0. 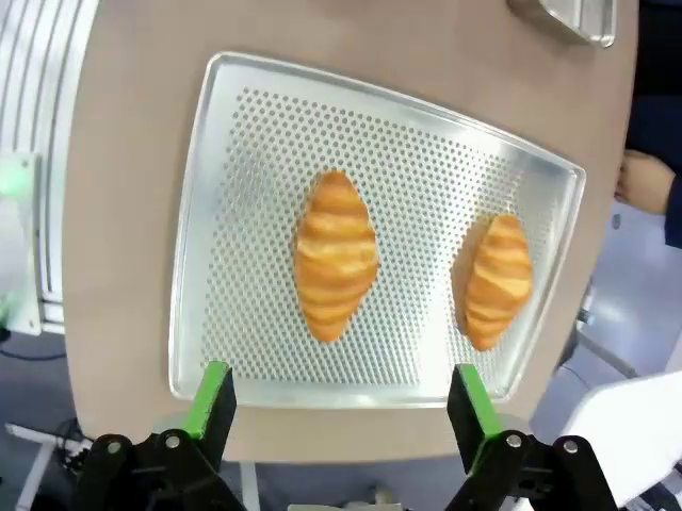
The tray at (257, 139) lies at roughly 11.6 inches from the camera.
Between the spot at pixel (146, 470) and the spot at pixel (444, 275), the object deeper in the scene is the spot at pixel (444, 275).
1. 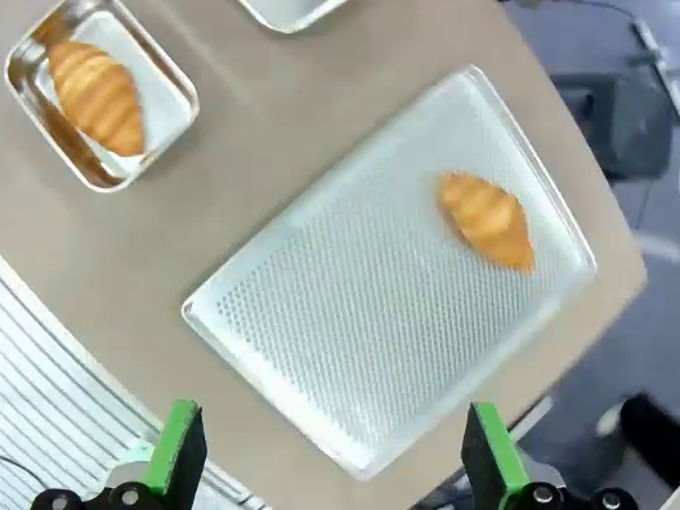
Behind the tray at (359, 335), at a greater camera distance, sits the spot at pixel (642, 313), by 46.8 inches.
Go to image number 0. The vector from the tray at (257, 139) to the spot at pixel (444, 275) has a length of 8.7 inches.
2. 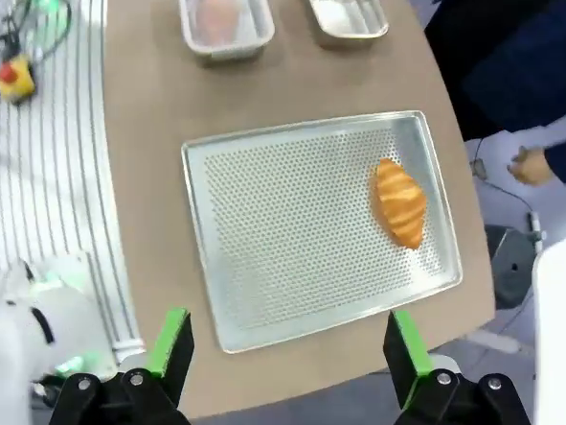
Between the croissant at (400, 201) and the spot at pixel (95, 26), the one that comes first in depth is the croissant at (400, 201).
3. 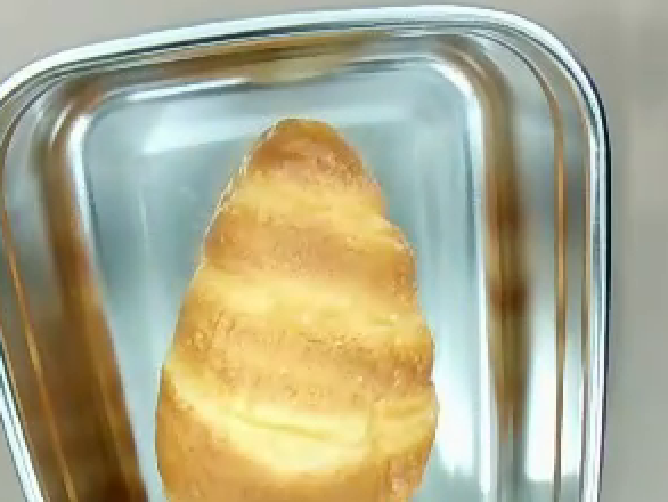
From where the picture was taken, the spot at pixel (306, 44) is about 6.4 inches away.
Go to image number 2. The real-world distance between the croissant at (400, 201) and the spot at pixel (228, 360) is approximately 13.4 inches.
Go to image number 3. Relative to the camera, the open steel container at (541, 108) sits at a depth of 6.7 inches.
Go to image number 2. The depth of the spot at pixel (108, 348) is 21.4 inches.
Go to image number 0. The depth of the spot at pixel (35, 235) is 14.9 inches.
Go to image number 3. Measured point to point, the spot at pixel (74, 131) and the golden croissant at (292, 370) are 3.2 inches apart.
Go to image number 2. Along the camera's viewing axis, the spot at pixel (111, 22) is 19.4 inches out.
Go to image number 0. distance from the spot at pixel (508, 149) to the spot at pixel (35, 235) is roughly 22.0 inches
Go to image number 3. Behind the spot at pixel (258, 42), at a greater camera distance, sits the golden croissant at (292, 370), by 1.0 inches.
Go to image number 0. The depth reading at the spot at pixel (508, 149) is 13.9 inches.
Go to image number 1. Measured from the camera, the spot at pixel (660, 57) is 53.4 inches away.
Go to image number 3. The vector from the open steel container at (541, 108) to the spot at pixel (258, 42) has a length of 2.4 inches.
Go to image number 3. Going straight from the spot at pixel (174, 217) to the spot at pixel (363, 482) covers 3.2 inches.
